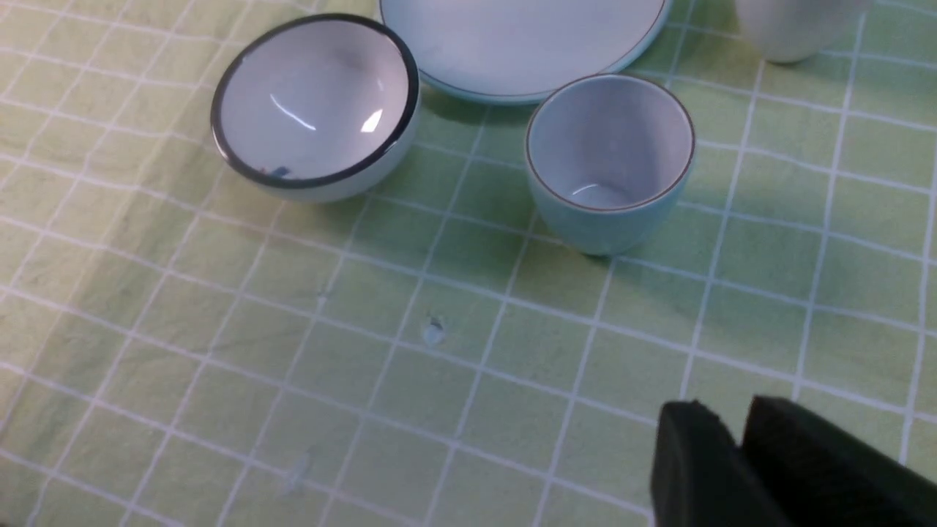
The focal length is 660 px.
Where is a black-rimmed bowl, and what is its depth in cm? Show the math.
Position in the image: (314, 110)
Edges: (211, 107), (419, 107)
Apparent size = 419 - 211 = 208 px
Real size: about 11.4 cm
Distance from the camera = focal length * real size / apparent size = 660 * 11.4 / 208 = 36.2 cm
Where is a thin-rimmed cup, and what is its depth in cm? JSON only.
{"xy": [611, 162], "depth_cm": 34.9}
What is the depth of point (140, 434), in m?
0.35
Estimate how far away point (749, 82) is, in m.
0.38
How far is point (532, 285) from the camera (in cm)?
35.0
